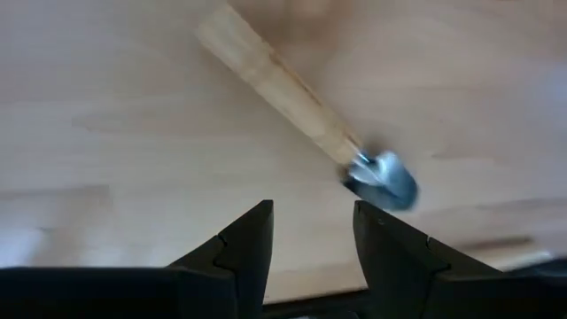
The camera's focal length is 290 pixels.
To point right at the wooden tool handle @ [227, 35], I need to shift 35 mm to the left and 64 mm up.
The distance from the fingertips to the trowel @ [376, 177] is 72 mm.
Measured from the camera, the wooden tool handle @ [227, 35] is 120 mm away.
